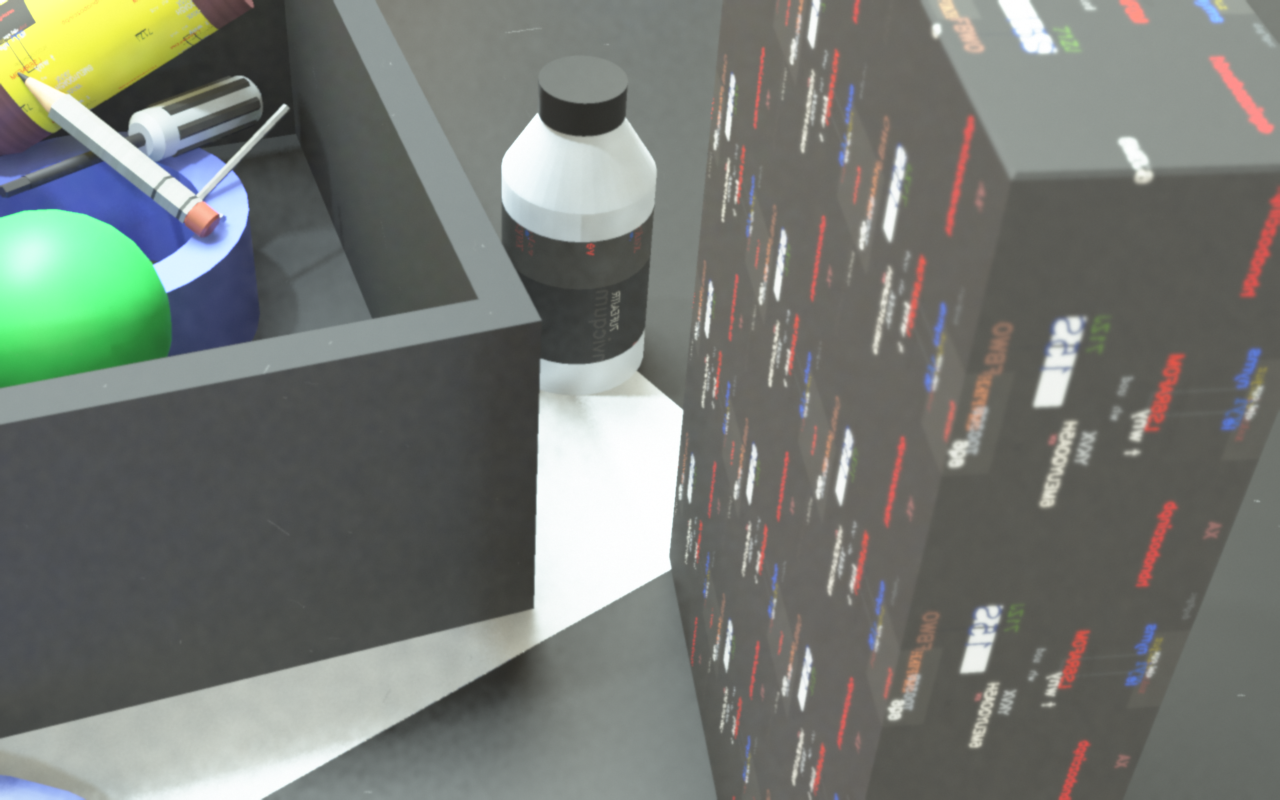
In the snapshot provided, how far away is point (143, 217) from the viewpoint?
2.213 feet

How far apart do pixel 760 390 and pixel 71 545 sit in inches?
7.73

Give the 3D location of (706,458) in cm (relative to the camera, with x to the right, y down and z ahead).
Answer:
(1.9, 1.7, 50.7)

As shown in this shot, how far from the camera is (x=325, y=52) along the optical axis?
2.131 feet

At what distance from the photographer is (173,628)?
0.516m

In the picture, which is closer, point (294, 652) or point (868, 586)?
point (868, 586)

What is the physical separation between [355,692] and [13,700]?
9.9 cm

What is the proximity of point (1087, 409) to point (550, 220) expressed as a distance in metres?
0.336

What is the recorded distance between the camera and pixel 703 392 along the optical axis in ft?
1.662

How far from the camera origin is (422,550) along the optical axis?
532 mm

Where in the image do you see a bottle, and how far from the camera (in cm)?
[582, 225], 59.6 cm

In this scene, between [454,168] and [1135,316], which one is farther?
[454,168]

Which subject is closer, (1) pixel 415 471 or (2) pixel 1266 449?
(1) pixel 415 471

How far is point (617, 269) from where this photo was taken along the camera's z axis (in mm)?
614

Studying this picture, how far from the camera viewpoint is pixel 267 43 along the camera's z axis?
72.6 centimetres

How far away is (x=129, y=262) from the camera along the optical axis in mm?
540

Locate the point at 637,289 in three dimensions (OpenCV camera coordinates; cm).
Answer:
(-0.1, -3.9, 63.0)

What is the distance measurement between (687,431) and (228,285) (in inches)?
7.40

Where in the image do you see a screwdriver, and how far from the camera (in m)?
(169, 128), 0.642 m
